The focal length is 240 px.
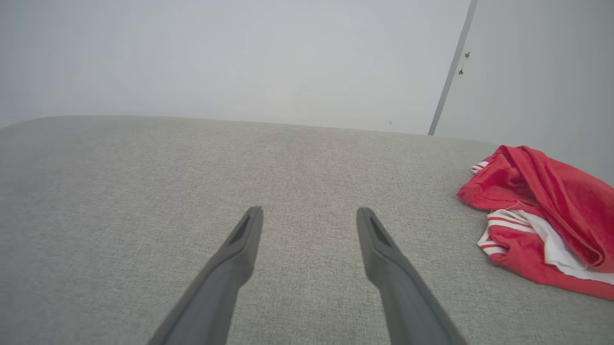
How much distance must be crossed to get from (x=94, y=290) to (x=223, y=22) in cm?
55.8

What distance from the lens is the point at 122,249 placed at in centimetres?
20.2

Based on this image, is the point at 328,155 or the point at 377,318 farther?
the point at 328,155

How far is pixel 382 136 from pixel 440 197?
16.8cm

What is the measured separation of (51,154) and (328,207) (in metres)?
0.403

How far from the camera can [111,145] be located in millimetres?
342

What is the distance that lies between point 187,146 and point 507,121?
2.506ft

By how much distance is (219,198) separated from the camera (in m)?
0.250

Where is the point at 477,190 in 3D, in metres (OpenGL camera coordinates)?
(0.178, -0.019, -0.246)

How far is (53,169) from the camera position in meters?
0.292

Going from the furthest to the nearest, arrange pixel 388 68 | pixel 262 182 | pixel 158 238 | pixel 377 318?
pixel 388 68
pixel 262 182
pixel 158 238
pixel 377 318

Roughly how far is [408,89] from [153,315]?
2.008ft

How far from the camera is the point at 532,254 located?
19.4 centimetres

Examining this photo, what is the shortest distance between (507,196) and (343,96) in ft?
1.389

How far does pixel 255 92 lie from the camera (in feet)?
2.004

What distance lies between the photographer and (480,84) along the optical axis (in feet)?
1.915

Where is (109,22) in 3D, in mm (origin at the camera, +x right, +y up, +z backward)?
(-479, 365, -553)

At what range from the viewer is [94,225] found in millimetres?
221

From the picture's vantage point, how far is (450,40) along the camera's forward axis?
0.504m

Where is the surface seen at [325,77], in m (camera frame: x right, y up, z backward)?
(0.047, 0.229, -0.571)

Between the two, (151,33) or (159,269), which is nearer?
(159,269)

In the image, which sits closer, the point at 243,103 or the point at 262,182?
the point at 262,182

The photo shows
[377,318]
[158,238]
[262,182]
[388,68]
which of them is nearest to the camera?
[377,318]
